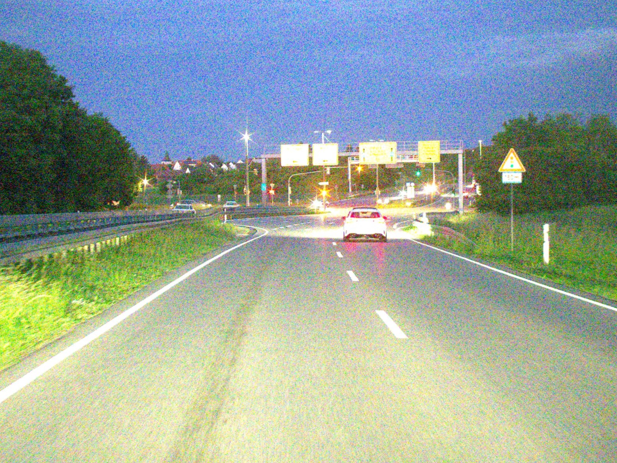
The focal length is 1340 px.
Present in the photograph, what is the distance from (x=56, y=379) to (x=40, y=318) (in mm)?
3979

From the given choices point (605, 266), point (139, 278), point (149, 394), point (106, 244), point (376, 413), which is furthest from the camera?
point (106, 244)

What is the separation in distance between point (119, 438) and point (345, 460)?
155 centimetres

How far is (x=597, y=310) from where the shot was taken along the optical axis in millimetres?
20125

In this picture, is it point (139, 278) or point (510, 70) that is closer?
point (139, 278)

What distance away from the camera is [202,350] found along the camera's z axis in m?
14.0

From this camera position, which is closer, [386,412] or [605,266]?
[386,412]

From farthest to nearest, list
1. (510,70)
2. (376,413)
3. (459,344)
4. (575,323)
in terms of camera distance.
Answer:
(510,70) > (575,323) > (459,344) > (376,413)

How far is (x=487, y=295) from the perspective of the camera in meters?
23.2

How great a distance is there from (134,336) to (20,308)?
1.41m

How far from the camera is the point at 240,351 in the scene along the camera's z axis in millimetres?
14158

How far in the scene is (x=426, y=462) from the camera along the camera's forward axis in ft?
26.6

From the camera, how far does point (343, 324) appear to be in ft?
57.3

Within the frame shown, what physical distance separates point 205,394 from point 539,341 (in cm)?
581

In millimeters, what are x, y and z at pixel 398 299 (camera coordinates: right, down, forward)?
(1479, 1097, 21970)

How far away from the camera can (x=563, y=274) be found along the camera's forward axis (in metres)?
29.2

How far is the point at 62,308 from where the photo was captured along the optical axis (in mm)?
16523

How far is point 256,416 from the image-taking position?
32.2ft

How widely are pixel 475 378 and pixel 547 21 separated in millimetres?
30879

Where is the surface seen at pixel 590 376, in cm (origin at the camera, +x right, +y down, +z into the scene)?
(256, 131, 1228)

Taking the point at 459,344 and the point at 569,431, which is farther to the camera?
the point at 459,344

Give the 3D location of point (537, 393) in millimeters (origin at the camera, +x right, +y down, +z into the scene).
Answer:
(1887, 1327, 11109)

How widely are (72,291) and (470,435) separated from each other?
12028 millimetres
